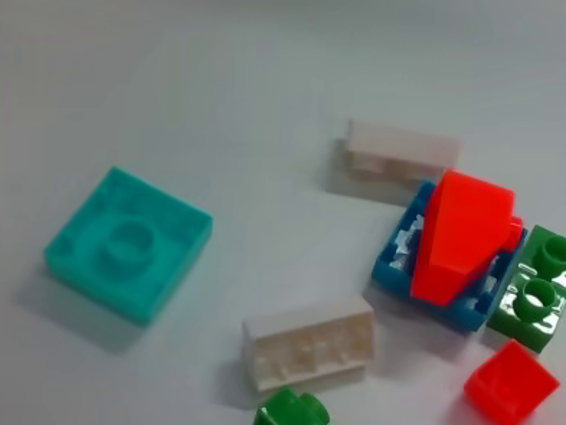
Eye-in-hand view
Work out how far the surface at (69, 321) is from the surface at (124, 7). I need it in cm.
11.1
Quick sanity check: the surface at (36, 211) more than 40 cm out from the camera?
no
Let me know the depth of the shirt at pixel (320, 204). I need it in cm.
no shirt in this image
Locate a blue brick and estimate the distance from the camera (cm).
(463, 310), 22.6 cm
Does this frame include the teal plate?
yes
